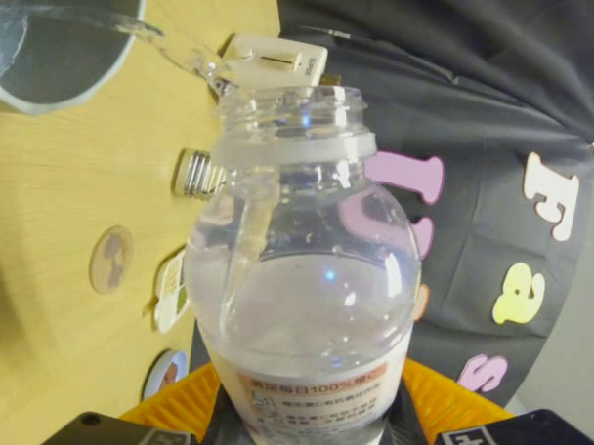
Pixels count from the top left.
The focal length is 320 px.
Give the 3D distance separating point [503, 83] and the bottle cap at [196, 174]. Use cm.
98.4
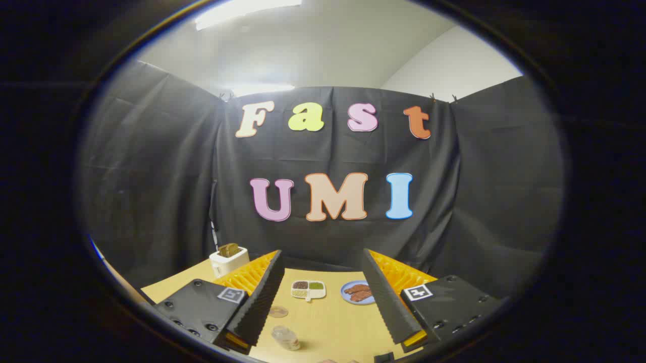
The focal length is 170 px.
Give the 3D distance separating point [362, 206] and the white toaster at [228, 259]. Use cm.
77.9
